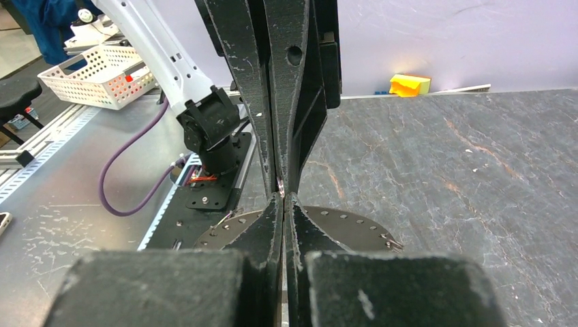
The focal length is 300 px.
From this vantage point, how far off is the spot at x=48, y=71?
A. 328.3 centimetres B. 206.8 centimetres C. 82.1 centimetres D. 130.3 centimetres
C.
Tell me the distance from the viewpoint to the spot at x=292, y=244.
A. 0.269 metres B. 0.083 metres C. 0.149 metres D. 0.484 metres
B.
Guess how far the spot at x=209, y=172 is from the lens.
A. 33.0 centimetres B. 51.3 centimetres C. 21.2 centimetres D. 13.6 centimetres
B.
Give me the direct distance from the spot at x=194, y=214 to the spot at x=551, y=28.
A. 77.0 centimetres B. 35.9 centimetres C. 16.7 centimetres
A.
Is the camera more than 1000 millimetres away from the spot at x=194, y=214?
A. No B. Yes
A.
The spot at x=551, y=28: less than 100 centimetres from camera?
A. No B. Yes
B.
